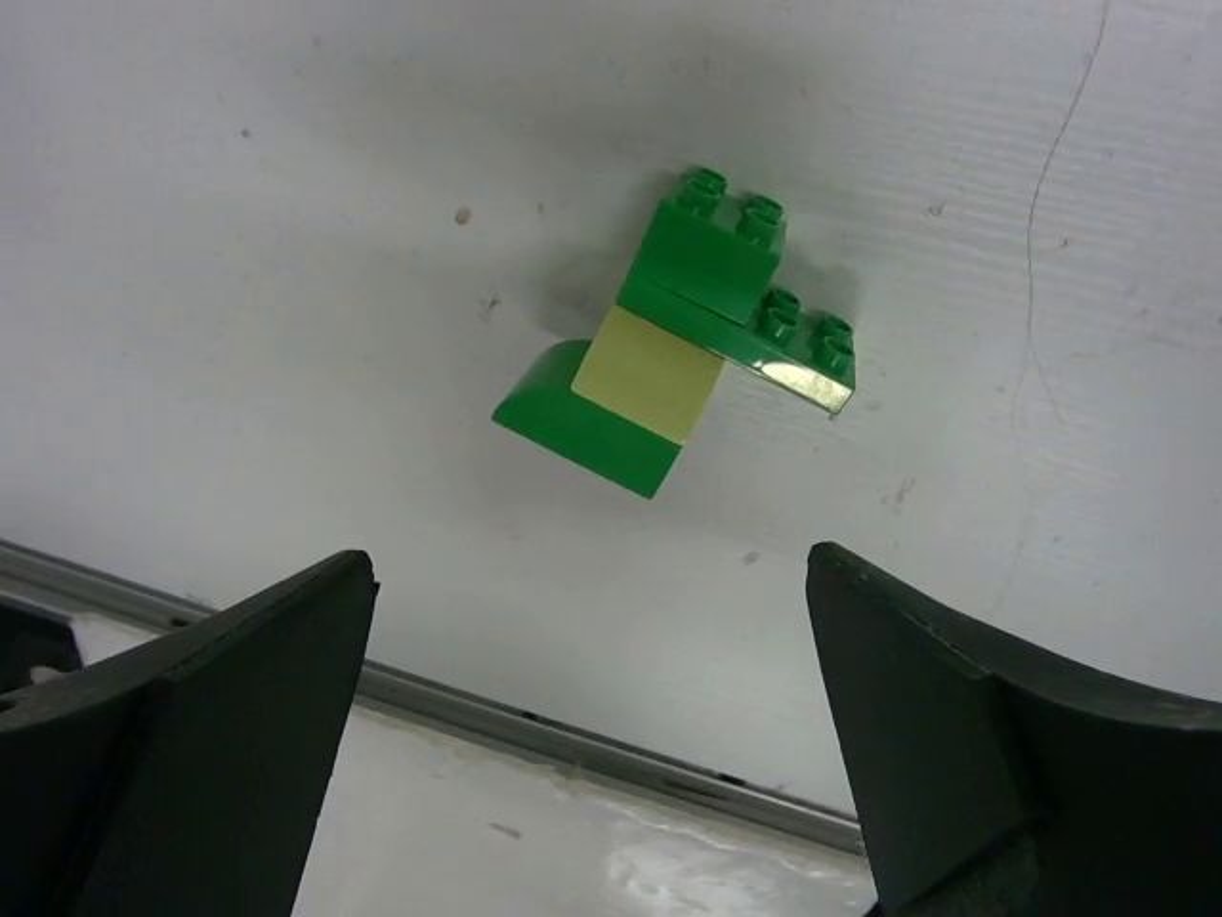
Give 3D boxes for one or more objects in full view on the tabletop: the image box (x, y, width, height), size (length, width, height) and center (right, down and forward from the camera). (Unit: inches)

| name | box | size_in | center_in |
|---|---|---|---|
| green toy block | [632, 168, 153, 157] | [1.2, 1.0, 1.3] | [1.1, -2.2, 7.5] |

